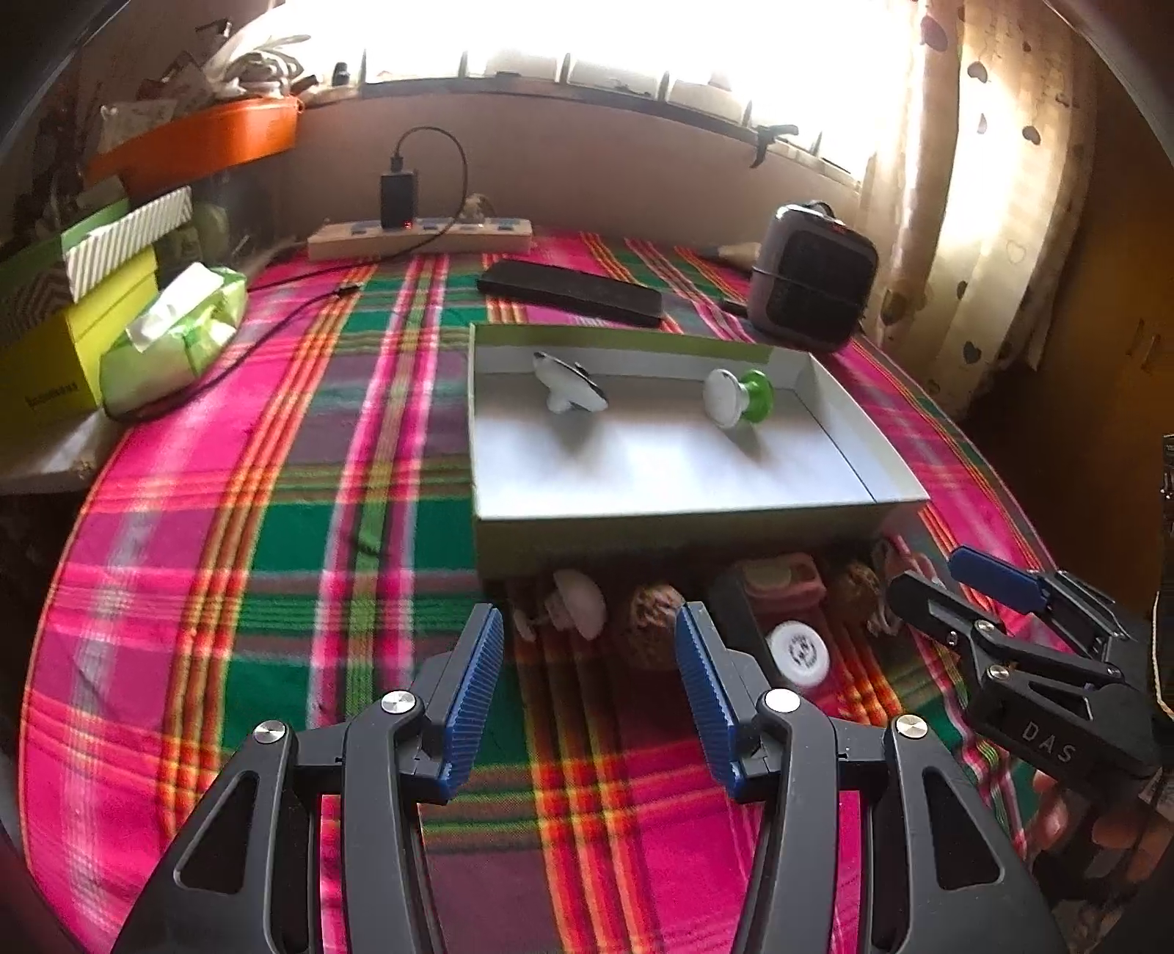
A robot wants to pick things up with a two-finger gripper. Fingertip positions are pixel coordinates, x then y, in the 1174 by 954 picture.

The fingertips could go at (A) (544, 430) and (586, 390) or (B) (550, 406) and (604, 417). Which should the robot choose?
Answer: A

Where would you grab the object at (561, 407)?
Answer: [[522, 382], [618, 430]]

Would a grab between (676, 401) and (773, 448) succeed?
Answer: No

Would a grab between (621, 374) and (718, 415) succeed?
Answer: No

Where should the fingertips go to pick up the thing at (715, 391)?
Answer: [[685, 387], [778, 431]]

